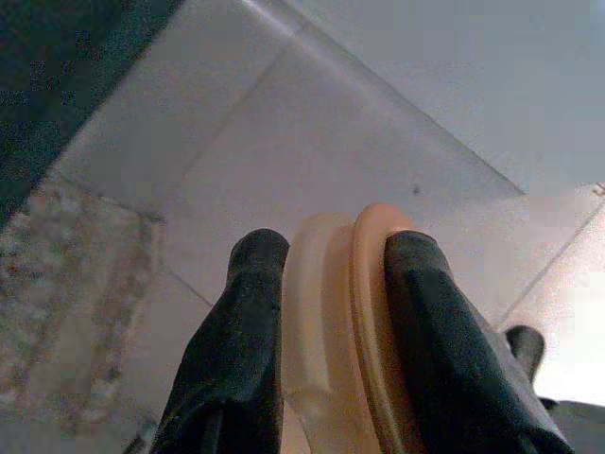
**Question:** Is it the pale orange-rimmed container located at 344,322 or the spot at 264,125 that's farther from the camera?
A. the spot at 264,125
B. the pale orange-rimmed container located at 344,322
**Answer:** A

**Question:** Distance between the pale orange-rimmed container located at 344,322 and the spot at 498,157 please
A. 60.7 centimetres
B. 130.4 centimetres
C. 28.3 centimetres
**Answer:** A

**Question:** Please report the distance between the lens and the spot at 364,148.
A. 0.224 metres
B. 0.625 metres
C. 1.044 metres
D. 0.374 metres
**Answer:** B

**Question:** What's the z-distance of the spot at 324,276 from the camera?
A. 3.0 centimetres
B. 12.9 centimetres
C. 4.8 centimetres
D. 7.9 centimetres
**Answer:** D

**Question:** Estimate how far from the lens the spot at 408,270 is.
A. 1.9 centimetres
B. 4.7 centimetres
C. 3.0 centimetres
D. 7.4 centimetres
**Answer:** D

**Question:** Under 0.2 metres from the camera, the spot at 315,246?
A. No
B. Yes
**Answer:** B

